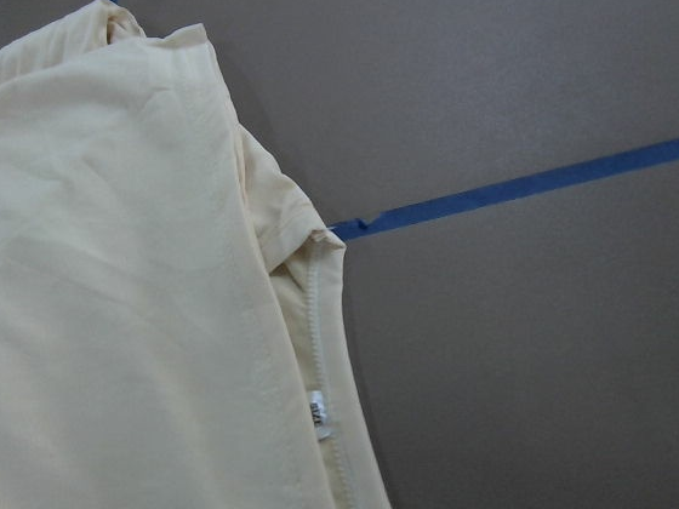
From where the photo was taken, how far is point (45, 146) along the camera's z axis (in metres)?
0.325

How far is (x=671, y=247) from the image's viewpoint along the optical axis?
240 millimetres

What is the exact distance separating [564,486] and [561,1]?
0.769ft

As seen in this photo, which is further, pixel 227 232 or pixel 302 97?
pixel 302 97

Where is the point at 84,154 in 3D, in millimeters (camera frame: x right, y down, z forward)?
(-144, -57, 313)

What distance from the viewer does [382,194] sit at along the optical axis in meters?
0.275

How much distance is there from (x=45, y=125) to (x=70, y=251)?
0.097 meters

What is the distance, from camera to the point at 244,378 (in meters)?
0.249

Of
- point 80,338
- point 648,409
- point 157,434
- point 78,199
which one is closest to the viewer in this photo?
point 648,409

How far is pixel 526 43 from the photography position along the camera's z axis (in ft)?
0.947

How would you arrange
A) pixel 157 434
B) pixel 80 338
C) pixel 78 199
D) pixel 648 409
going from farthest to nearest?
pixel 78 199, pixel 80 338, pixel 157 434, pixel 648 409

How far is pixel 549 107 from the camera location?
0.274m

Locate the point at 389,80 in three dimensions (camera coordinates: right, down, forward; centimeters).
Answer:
(2.6, -9.2, 29.7)

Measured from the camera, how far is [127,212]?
28.9cm

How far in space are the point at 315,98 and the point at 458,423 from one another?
18.0 cm

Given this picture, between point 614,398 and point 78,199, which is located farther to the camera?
point 78,199

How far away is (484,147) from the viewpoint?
0.273 metres

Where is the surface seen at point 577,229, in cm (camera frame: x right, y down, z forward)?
(10.5, -1.1, 25.0)

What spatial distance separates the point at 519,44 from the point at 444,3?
0.049 meters

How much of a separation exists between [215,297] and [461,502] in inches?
5.46

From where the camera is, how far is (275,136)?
300 millimetres

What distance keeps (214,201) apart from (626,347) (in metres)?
0.196

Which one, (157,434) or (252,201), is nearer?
(157,434)
